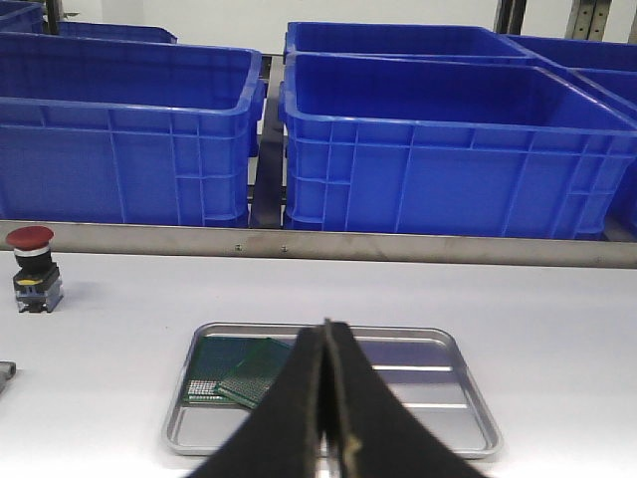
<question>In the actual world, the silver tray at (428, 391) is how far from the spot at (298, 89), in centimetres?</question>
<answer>Straight line: 54.7 cm.</answer>
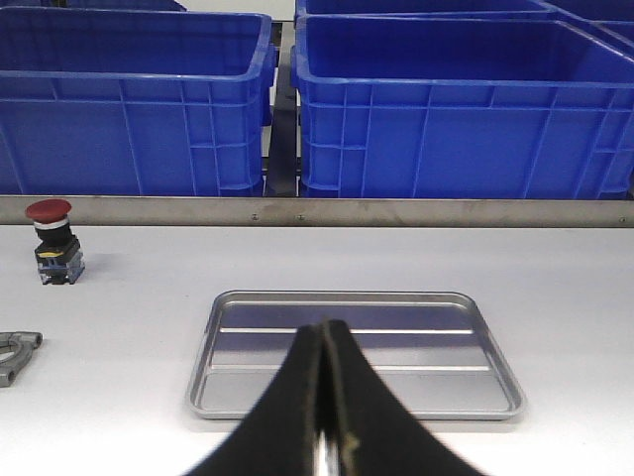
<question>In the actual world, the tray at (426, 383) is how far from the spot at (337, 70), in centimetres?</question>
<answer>Straight line: 58.4 cm.</answer>
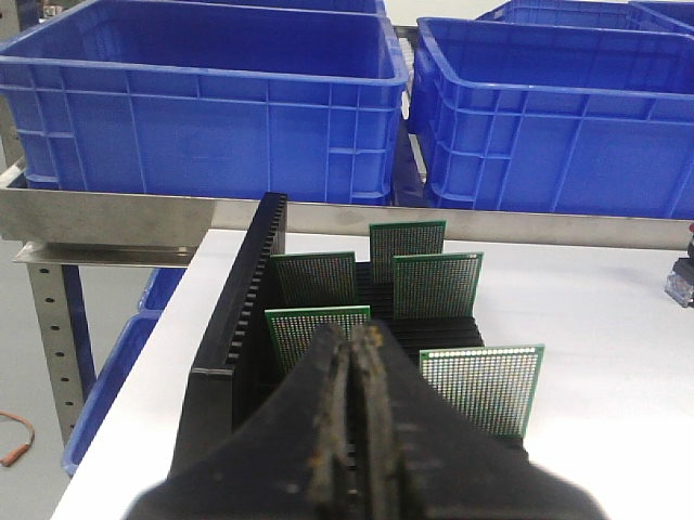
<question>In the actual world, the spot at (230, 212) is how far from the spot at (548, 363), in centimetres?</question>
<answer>Straight line: 36.9 cm.</answer>
